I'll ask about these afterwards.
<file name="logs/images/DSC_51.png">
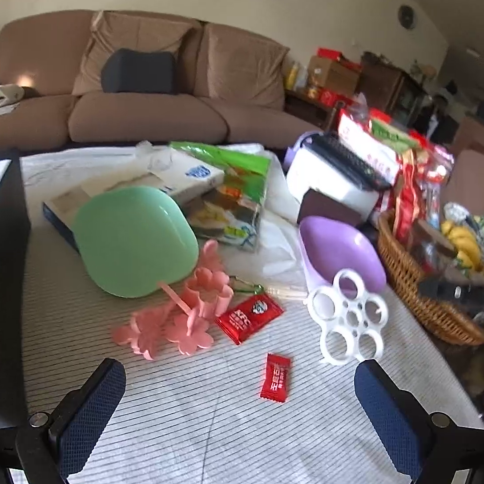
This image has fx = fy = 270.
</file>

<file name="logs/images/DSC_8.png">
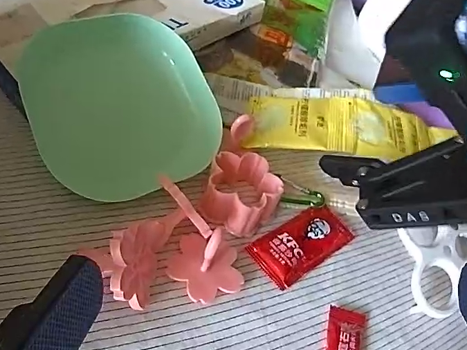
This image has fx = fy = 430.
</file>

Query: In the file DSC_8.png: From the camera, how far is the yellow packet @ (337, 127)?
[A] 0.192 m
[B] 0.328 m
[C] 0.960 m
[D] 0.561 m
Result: [B] 0.328 m
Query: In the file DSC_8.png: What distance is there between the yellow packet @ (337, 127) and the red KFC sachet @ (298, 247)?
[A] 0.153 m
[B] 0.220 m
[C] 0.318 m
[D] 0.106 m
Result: [D] 0.106 m
